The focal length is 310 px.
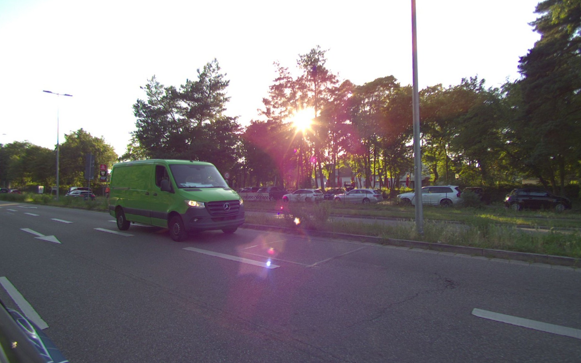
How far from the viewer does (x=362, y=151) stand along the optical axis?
37887 millimetres

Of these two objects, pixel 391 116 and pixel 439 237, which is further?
pixel 391 116

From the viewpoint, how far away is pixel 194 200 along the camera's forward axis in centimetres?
862

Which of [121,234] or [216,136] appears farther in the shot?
[216,136]

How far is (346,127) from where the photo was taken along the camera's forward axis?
38.6m

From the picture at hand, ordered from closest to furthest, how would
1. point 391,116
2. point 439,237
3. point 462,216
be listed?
point 439,237 → point 462,216 → point 391,116

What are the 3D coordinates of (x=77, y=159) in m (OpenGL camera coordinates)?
(-41.60, 4.18, -60.05)

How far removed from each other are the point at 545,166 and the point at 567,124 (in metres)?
10.8

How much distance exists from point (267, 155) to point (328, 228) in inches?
1691

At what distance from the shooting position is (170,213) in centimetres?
855

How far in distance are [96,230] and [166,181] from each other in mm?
3074

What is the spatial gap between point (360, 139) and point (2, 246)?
3689cm

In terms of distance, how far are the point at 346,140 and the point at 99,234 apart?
32.3m

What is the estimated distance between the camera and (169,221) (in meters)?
8.51

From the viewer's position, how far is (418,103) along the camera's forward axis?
802 centimetres

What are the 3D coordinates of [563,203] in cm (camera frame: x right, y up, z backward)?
(1727, -135, -2015)

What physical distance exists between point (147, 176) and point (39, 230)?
493cm

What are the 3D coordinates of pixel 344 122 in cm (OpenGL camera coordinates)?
(715, 756, -4121)

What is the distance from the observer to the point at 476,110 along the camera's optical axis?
28.9 meters

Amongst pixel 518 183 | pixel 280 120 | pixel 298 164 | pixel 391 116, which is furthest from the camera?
pixel 298 164

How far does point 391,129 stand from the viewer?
37.6m

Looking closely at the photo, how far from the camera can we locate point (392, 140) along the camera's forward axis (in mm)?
41785

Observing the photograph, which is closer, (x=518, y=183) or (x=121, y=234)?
(x=121, y=234)
